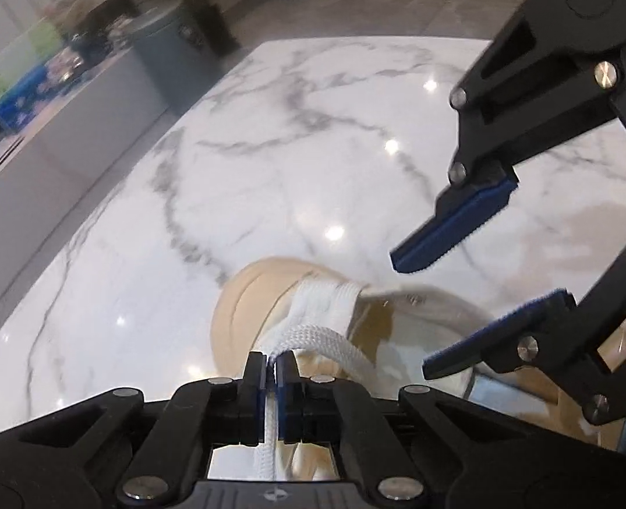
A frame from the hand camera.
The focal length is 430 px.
How far does the surface at 451,359 lie from the point of view of this shot? A rough figure will do. Answer: 6 in.
Distance, the surface at 451,359 to the surface at 300,96? A rough figure will do. Answer: 17 in.
Is it the surface at 464,443 or the surface at 195,147 that's farther from the camera? Answer: The surface at 195,147.
From the camera's point of view, which is nearer: the surface at 392,297 or the surface at 300,96? Answer: The surface at 392,297.
For this image, determine the depth of the surface at 253,45. A rough figure will do. Answer: 66 in.
how far the surface at 195,147 from the surface at 253,45
A rough figure will do. Answer: 55 in.
